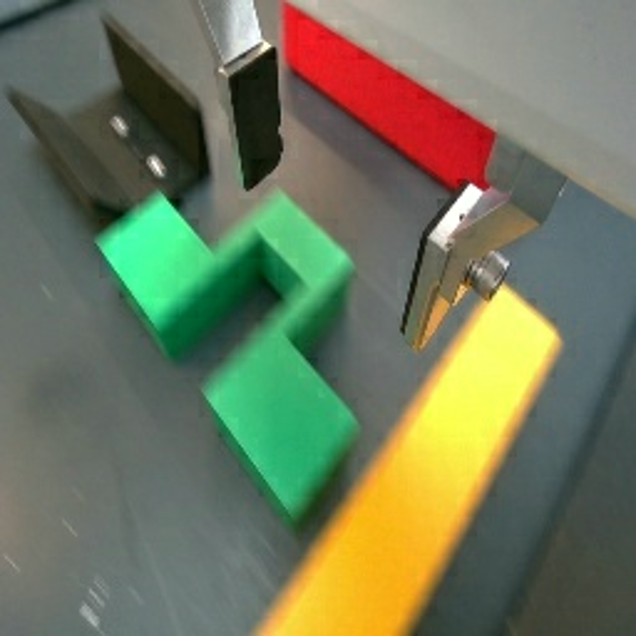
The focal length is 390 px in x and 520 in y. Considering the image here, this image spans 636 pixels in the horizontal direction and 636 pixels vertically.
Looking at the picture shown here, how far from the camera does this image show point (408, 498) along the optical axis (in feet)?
0.531

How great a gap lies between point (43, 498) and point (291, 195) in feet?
0.673

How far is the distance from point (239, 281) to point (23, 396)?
0.129 m

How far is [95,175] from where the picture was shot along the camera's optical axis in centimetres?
26.1

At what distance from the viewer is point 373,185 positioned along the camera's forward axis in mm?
296

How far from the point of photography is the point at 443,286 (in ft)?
0.393

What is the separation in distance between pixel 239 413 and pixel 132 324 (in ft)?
0.320

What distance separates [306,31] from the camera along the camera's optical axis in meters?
0.324

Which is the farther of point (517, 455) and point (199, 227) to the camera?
point (199, 227)

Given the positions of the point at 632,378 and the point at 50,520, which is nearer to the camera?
the point at 50,520

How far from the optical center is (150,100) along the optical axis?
0.295 meters

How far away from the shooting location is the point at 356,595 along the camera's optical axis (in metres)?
0.146

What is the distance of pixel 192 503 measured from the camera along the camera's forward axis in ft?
0.634

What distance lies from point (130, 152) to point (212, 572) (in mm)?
234

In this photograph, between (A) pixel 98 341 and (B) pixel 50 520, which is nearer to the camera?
(B) pixel 50 520

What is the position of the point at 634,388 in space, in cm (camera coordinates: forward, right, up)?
(21.3, 17.9, -3.0)

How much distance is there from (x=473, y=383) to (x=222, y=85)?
0.150 m

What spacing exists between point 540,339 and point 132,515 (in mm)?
215

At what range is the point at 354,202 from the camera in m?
0.287

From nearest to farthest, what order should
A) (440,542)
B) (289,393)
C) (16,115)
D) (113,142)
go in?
1. (440,542)
2. (289,393)
3. (113,142)
4. (16,115)

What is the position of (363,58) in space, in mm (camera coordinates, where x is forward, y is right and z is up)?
(299, 41, 151)

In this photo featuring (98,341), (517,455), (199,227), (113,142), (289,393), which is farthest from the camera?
(113,142)

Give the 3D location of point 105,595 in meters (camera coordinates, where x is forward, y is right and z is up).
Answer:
(0.175, -0.093, -0.095)
